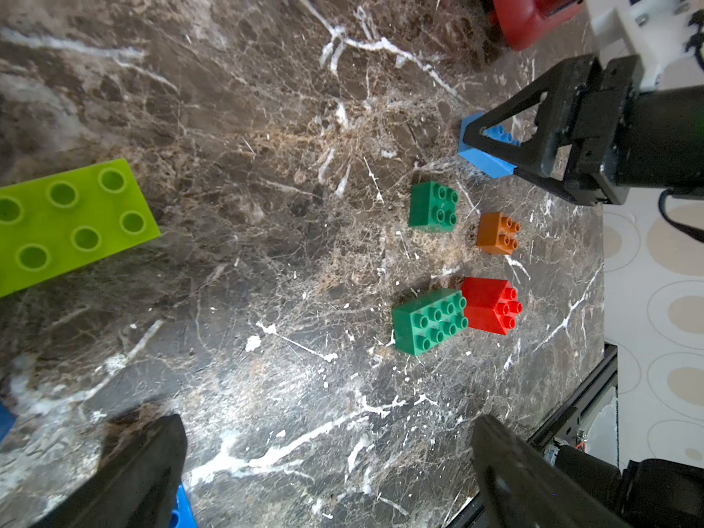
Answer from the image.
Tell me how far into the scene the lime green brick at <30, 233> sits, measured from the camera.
It's 9.2 centimetres away.
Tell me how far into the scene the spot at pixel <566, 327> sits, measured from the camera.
It's 45.2 centimetres away.
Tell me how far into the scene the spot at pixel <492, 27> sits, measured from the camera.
It's 31.1 centimetres away.
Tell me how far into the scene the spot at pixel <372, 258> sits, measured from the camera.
It's 22.0 centimetres away.
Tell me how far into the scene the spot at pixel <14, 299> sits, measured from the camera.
It's 10.3 centimetres away.
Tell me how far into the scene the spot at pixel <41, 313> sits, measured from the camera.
It's 10.9 centimetres away.
